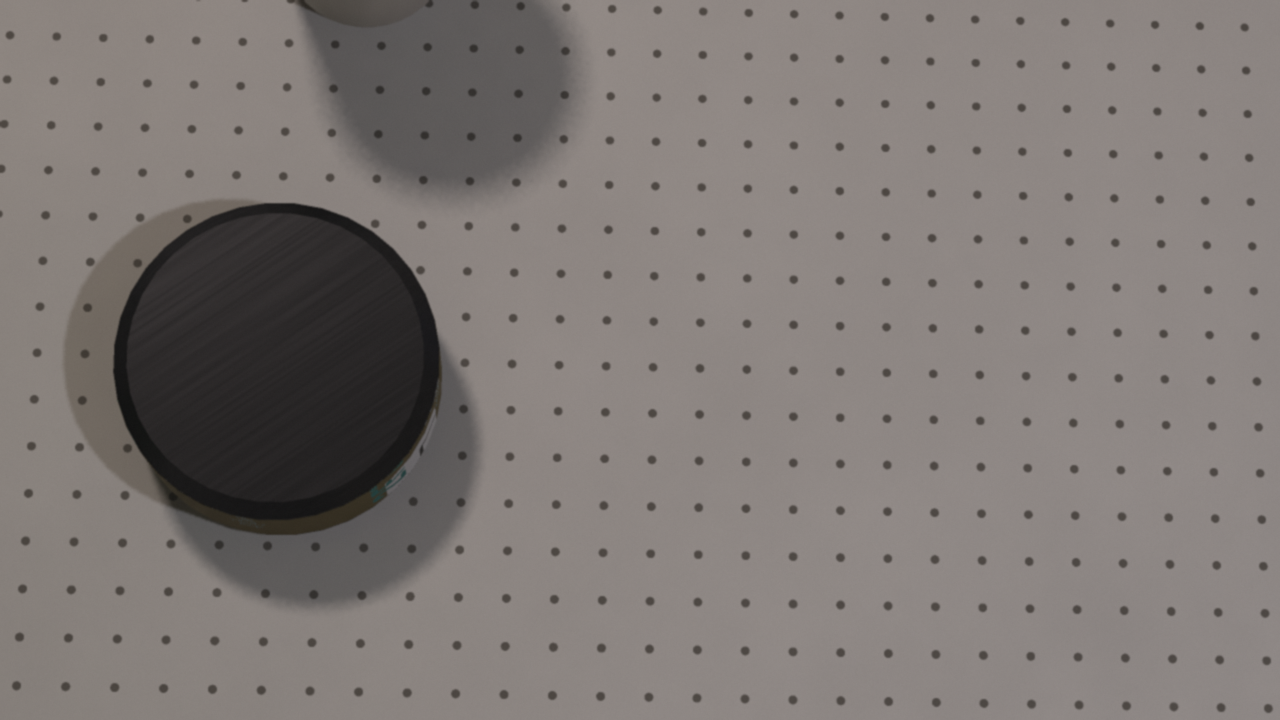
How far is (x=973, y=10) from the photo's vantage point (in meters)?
0.779

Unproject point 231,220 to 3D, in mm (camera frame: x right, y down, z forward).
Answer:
(-107, -37, 719)

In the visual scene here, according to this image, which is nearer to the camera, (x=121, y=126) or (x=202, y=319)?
(x=202, y=319)

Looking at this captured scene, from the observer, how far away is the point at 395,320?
0.716 meters

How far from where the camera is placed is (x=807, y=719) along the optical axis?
0.734 m

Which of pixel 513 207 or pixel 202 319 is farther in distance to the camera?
pixel 513 207

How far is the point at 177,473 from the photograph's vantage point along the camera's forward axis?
0.705 metres

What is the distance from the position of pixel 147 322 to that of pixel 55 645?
0.091 metres

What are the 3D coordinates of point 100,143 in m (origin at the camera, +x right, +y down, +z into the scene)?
(-0.149, -0.060, 0.758)

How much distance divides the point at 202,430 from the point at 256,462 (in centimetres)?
1.6

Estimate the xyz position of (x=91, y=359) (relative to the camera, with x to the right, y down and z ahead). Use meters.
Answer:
(-0.149, 0.000, 0.745)

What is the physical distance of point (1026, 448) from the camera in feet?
2.469

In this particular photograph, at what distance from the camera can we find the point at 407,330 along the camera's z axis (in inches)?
28.16

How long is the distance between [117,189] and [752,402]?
7.27 inches

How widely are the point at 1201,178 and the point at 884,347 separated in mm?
103

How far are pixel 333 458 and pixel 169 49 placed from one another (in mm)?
136

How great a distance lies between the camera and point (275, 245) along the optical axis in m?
0.718

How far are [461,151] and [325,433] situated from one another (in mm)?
99

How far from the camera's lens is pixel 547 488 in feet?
2.440

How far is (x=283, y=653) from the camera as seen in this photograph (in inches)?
28.77
